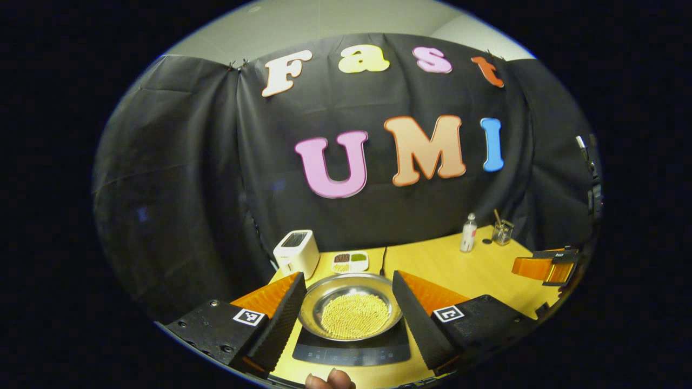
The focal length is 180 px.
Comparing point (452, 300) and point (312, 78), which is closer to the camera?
point (452, 300)

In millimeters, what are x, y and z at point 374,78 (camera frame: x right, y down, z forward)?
(123, -578, 566)

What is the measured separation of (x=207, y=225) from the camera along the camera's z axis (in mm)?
520

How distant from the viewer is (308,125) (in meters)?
0.66

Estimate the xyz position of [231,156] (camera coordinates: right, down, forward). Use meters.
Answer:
(-0.557, -0.227, 0.687)

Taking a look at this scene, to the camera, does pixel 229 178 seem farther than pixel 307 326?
Yes

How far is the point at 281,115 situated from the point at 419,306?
0.83 metres

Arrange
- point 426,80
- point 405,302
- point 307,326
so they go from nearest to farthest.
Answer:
point 405,302 → point 307,326 → point 426,80

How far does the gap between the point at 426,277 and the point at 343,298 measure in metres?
0.31

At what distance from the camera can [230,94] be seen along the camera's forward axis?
63.5 centimetres

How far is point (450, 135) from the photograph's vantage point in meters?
0.59

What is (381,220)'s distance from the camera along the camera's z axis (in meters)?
0.74

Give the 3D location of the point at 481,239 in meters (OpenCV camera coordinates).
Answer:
(0.665, 0.231, 0.631)

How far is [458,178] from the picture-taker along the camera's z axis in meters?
0.65

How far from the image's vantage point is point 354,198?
2.371ft

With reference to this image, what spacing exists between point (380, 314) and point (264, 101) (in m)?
1.05

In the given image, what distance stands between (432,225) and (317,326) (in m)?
0.67

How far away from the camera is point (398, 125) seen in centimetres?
60.8

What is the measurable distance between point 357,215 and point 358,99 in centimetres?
56.5

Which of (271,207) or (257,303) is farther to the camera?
(271,207)

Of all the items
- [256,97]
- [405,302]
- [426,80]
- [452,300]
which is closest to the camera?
[452,300]

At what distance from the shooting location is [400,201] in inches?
27.77

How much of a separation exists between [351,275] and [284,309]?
40.9 cm
